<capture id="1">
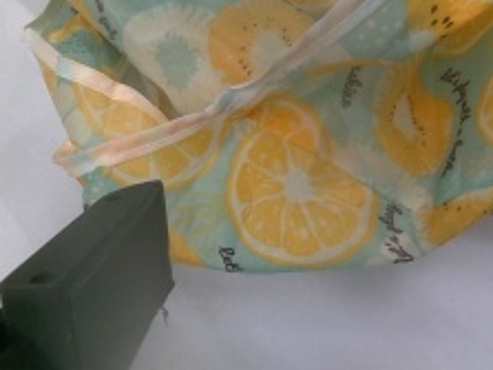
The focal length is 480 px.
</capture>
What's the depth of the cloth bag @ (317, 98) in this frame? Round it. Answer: 6 inches
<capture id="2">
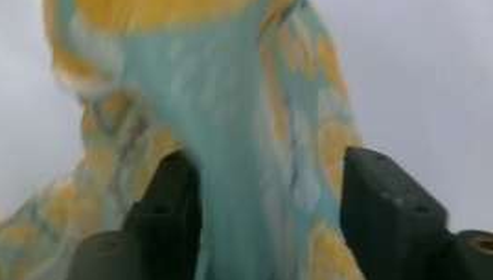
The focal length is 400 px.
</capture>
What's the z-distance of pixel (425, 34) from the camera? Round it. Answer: 13 inches
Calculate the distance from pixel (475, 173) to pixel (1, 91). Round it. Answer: 16 inches
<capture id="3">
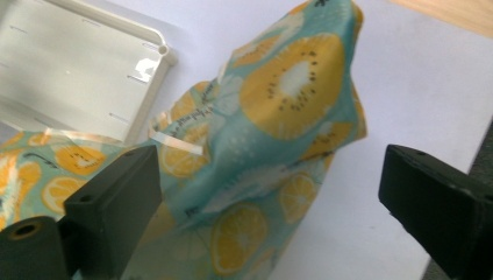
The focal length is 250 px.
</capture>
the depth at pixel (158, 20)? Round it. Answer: 15 inches
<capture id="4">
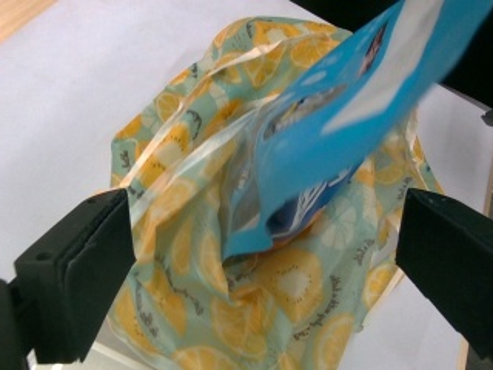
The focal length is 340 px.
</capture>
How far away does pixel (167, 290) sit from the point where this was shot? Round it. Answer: 7 inches
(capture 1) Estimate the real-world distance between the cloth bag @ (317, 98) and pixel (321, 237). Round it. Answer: 2 inches
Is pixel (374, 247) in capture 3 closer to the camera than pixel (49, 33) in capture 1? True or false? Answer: false
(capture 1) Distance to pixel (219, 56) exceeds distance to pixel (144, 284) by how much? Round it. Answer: 3 inches
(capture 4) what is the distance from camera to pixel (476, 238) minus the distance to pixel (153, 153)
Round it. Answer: -5 inches
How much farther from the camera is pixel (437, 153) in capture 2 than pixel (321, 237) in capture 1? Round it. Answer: 6 inches
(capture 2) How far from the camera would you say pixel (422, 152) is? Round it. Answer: 13 inches
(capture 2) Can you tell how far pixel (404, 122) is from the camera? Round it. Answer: 13 inches
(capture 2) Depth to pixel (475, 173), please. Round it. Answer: 13 inches
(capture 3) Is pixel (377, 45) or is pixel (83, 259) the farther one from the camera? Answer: pixel (377, 45)
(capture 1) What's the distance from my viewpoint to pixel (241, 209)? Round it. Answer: 7 inches
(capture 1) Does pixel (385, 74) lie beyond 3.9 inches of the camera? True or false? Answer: true
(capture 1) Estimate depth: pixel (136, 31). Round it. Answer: 7 inches
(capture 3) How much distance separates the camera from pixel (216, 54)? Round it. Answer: 15 inches
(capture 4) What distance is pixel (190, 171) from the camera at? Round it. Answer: 7 inches
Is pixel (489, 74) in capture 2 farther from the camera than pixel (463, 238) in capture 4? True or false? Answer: true
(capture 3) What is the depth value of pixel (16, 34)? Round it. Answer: 16 inches
